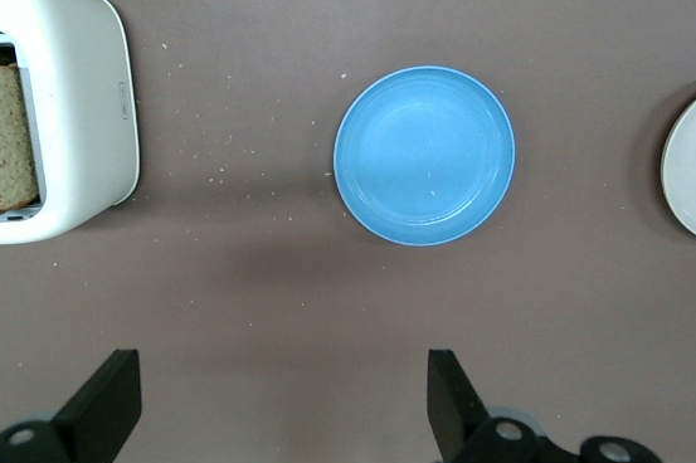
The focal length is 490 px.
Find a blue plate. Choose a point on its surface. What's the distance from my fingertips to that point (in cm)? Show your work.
Where the fingertips would meet: pixel (285, 359), depth ≈ 16.4 cm
Blue plate: pixel (426, 139), depth ≈ 54.4 cm
Ahead = object depth - fingertip depth = 54.4 - 16.4 = 38.0 cm
Right of the fingertips ≈ 13.2 cm
Down from the fingertips ≈ -10.3 cm
Straight-line distance = √(ahead² + right² + down²) = √(38.0² + 13.2² + (-10.3)²) = 41.5 cm
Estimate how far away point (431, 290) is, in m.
0.585
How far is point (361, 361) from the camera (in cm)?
60.2
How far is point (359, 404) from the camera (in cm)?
61.4
